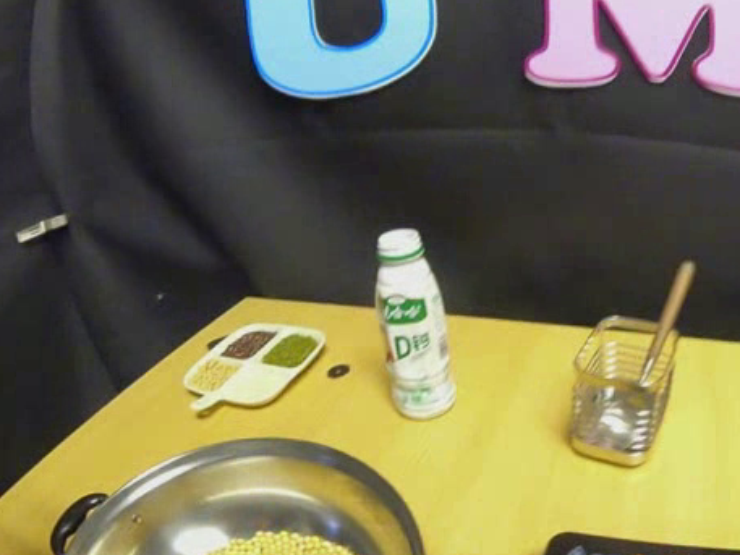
[request] How much further from the lens than point column 703, row 182 is point column 292, row 211? Use a full sentence.
[reply] Depth-wise, point column 292, row 211 exceeds point column 703, row 182 by 24.6 cm.
[request] How much greater is the camera distance to point column 595, row 324 than to point column 656, row 29? Use a full sentence.
[reply] In this image, point column 595, row 324 is behind point column 656, row 29 by roughly 21.9 cm.
[request] What's the distance from my viewpoint to point column 439, row 541? Use a full sentence.
[reply] Point column 439, row 541 appears at a camera distance of 35.1 cm.
[request] Give me the range from the camera to point column 353, row 88. Use a full sentence.
[reply] The range from the camera to point column 353, row 88 is 71.0 cm.
[request] In this picture, how far from the camera is point column 106, row 395? Use a full sentence.
[reply] As far as I can tell, point column 106, row 395 is 98.7 cm from the camera.
